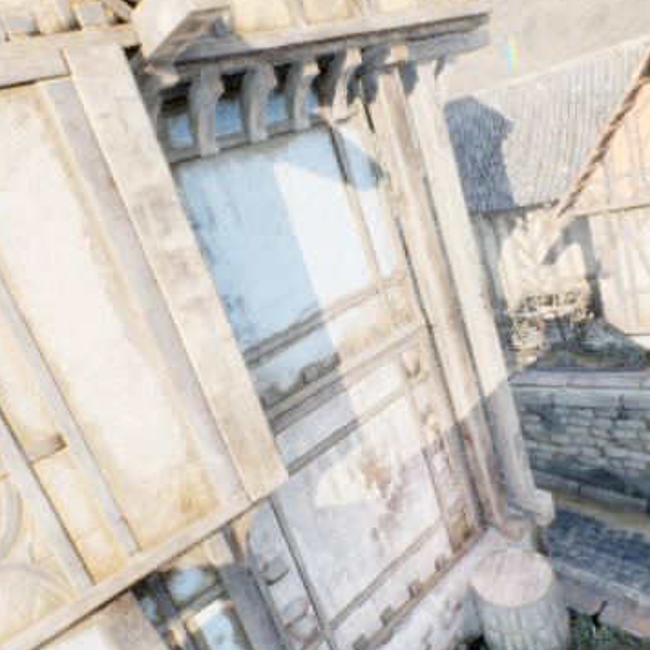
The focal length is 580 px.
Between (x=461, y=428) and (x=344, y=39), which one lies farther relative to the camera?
(x=461, y=428)

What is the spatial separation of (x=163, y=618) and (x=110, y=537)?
0.84 m

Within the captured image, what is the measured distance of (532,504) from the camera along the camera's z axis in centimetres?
768

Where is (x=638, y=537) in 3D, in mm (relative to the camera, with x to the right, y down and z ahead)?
(6439, 4370, 11493)

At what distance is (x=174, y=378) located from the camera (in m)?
3.74

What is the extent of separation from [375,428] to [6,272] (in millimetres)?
4058

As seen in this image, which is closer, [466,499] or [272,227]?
[272,227]

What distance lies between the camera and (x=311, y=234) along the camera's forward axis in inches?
226

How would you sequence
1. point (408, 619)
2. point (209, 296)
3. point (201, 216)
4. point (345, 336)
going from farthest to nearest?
point (408, 619) > point (345, 336) > point (201, 216) > point (209, 296)

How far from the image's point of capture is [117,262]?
3521mm

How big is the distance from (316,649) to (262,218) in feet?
14.3

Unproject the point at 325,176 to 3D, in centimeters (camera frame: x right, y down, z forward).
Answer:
(3, -147, 584)

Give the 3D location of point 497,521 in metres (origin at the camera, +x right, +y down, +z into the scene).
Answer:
(2.26, 2.56, 7.40)

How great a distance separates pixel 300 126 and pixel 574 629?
20.9 feet

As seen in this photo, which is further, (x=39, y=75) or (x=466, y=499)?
(x=466, y=499)

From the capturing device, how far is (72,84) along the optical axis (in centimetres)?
334

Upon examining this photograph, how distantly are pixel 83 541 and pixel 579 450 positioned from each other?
1159 cm

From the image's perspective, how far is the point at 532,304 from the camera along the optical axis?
16582mm

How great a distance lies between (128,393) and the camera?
11.9 feet

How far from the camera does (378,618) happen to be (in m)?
6.43

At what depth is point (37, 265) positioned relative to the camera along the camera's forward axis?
334 centimetres

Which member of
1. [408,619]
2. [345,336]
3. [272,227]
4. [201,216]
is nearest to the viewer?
[201,216]

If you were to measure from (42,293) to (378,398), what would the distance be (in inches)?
150
